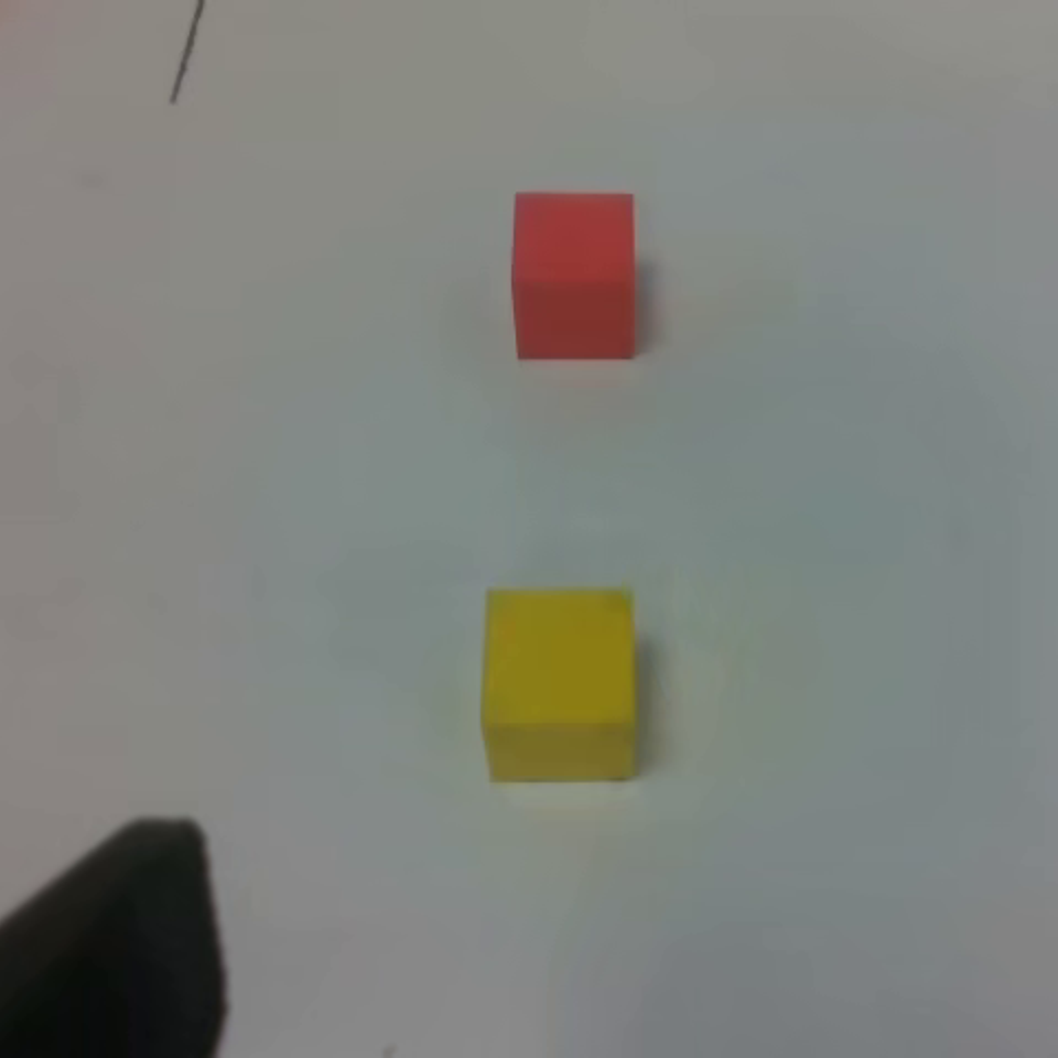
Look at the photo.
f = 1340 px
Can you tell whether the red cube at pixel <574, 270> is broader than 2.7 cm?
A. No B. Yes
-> B.
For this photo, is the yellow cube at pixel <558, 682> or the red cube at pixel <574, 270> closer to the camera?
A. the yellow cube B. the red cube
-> A.
